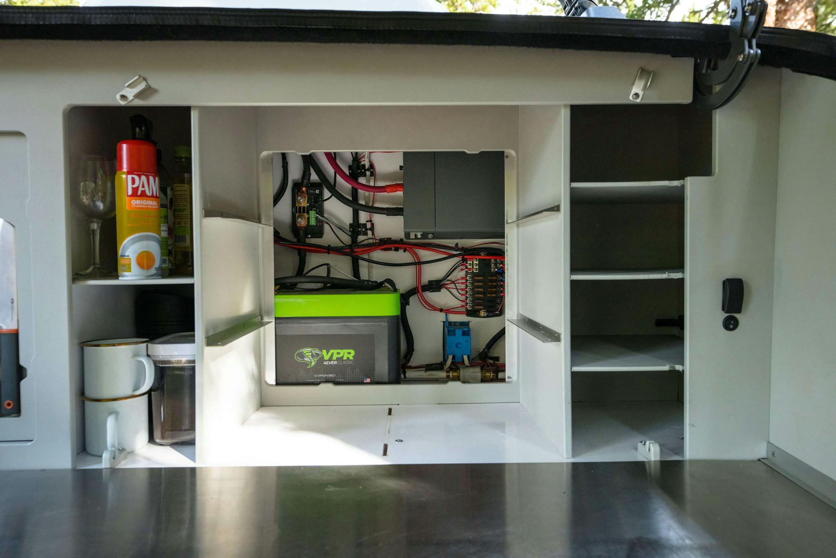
Query: So how long's the pam cooking spray can? I need it in mm. Tell me briefly.
Result: close to 198 mm
Query: How far should the jaws open to grab the pam cooking spray can? I need it in mm. Tell me briefly.
Result: About 60 mm across.
Query: Which has the bigger maximum extent, the clear glass bottle near (182,213) or the wine glass? Tell me briefly.
Result: The clear glass bottle, I'd say.
Query: How far should the jaws open to grab the wine glass? I need it in mm. Tell me briefly.
Result: 64 mm
